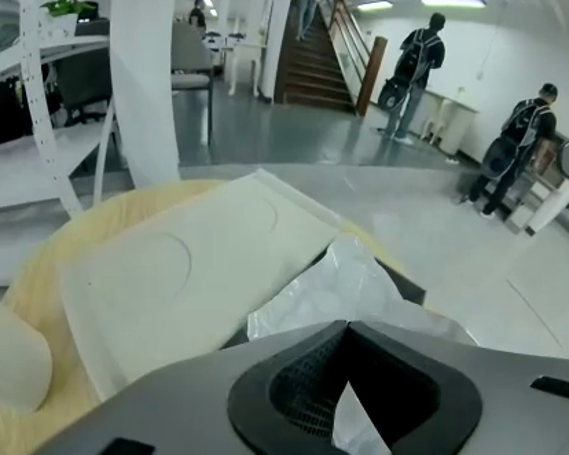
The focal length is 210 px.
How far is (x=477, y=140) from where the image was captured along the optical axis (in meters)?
2.008

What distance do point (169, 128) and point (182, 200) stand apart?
0.958 m

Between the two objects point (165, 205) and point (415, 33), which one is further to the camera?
point (415, 33)

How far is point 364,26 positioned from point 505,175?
483.0 cm

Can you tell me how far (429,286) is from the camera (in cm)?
108.0

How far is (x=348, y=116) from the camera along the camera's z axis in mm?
2660

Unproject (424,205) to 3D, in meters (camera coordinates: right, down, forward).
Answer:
(1.348, -0.215, 1.715)

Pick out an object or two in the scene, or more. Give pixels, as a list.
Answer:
- lid (194, 268)

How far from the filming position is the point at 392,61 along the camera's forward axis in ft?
10.190

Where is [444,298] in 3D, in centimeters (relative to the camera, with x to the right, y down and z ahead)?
(97.3, 47.4, 101.2)

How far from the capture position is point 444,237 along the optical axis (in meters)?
1.407

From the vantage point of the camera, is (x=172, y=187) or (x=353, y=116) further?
(x=353, y=116)

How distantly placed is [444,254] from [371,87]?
2.719 m

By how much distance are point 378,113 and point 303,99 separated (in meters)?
1.560

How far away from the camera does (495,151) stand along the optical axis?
53.40 inches

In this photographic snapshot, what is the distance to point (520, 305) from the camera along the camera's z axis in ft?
2.864

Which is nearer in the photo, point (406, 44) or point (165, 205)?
point (165, 205)

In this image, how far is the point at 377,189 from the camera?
5.570 ft
